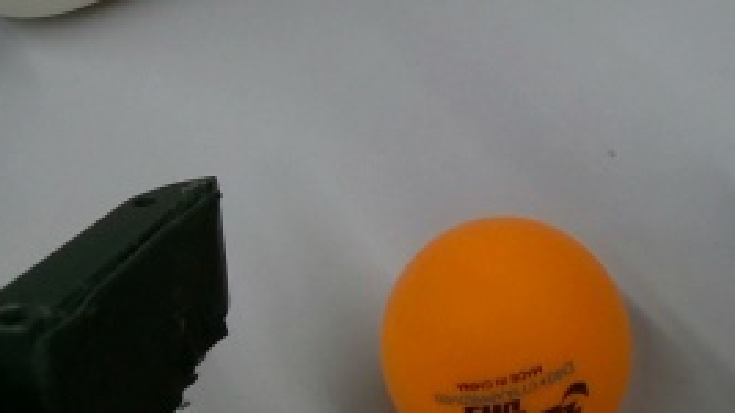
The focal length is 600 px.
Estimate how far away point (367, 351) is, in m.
0.119
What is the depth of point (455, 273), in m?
0.090
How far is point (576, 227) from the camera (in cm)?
13.3
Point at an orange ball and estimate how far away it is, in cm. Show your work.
Pixel: (507, 329)
Opposite edges: (384, 346), (631, 346)
Apparent size = 631 - 384 = 247 px
True size ≈ 3.7 cm
Depth = focal length · true size / apparent size = 600 · 3.7 / 247 = 9.0 cm
